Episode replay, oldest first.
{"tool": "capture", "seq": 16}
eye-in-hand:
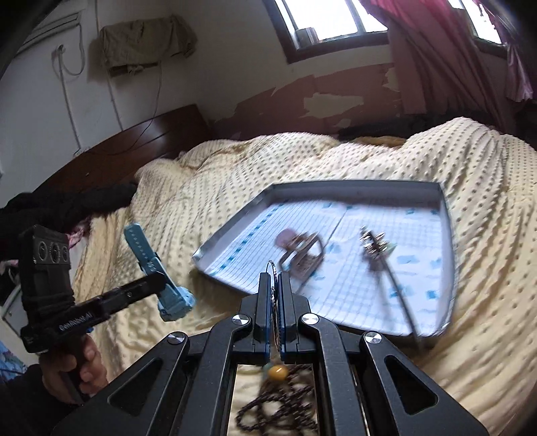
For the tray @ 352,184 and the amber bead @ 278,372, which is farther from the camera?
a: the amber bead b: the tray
b
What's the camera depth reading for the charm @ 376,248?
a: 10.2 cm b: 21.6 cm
b
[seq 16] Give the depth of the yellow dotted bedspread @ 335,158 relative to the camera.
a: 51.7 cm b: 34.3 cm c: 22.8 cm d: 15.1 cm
a
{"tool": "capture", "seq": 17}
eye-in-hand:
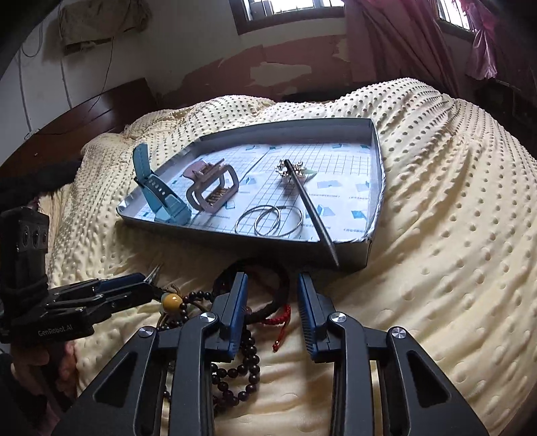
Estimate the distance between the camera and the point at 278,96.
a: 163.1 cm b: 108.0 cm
b
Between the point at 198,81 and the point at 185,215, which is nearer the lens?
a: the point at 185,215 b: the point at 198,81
a
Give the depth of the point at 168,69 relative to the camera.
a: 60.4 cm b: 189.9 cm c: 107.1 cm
c
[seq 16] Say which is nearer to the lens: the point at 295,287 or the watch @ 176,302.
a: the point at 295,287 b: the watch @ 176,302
b
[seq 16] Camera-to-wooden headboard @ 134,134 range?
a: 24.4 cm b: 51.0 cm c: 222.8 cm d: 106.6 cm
d
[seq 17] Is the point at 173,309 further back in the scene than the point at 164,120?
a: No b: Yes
a
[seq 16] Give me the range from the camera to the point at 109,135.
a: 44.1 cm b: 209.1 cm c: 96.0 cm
c
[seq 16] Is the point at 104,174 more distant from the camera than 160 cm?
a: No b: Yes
a
